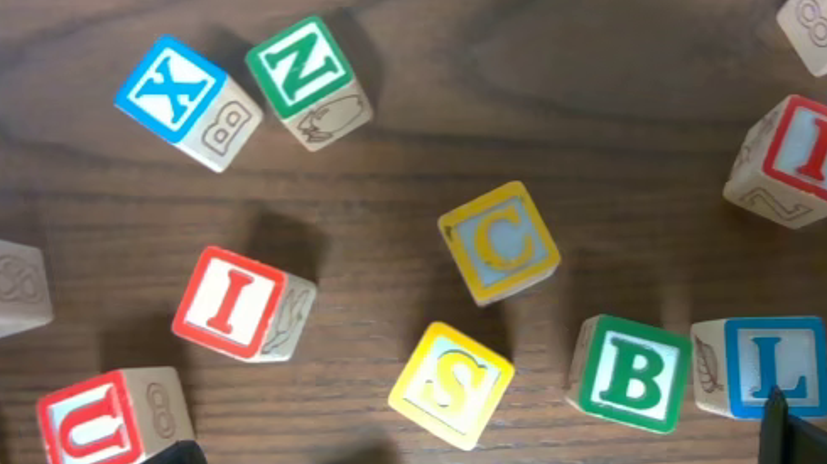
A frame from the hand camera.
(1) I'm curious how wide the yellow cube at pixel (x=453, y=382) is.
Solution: 3.0 centimetres
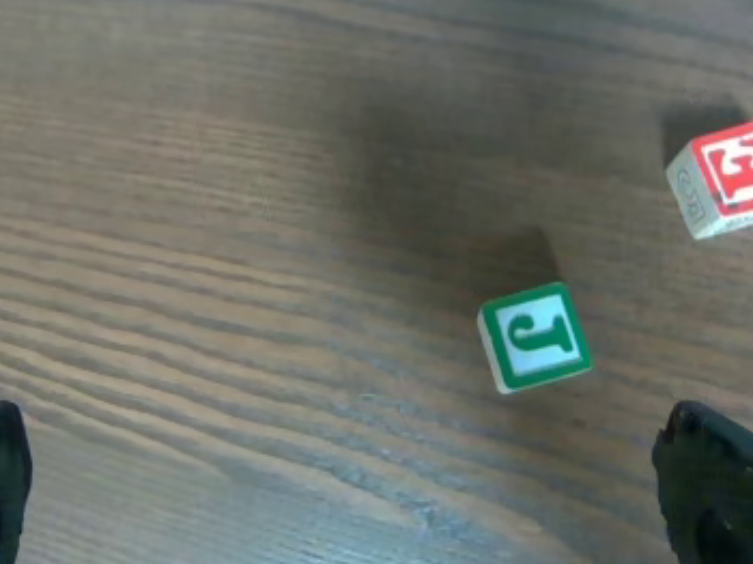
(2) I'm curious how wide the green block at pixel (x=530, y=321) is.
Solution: 3.1 centimetres
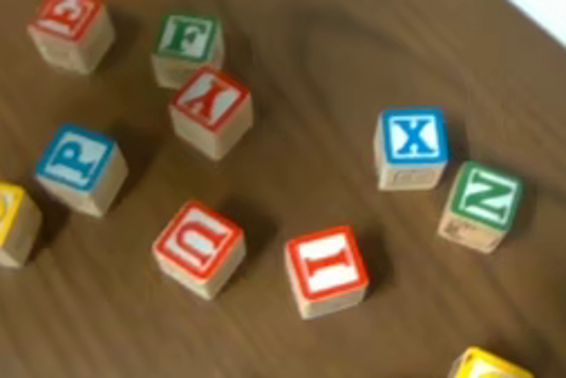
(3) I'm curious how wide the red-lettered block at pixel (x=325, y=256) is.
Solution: 3.2 centimetres
